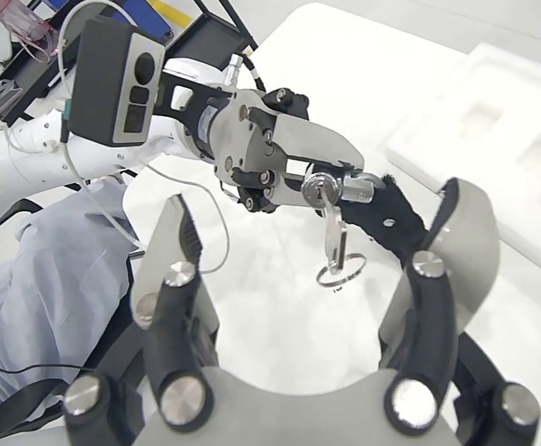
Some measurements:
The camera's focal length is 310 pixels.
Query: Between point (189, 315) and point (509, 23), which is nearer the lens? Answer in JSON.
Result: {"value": "point (189, 315)"}
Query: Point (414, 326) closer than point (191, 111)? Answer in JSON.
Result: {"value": true}
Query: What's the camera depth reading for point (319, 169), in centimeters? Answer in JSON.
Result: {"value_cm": 16}
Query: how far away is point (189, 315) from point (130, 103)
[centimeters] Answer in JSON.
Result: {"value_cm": 15}
